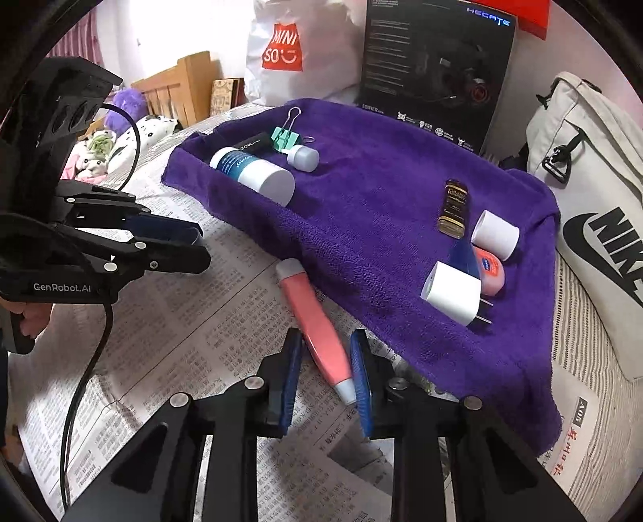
I'm wondering how far the pink-and-blue tin @ [488, 269] is from the white charger @ [451, 290]. I need it in centimetres.
Roughly 4.2 cm.
Where along the depth axis is the pink-and-blue tin @ [488, 269], counting from the camera? I need it in centimetres.
13.0 cm.
If you measured from the camera, would the pink tube @ [315, 327] or the surface at [424, 264] be closer?
That would be the pink tube @ [315, 327].
Which one's nearer, the surface at [466, 206] or the surface at [387, 251]?
That would be the surface at [387, 251].
Is distance camera to the surface at [185, 286] smaller than 10 cm?
No
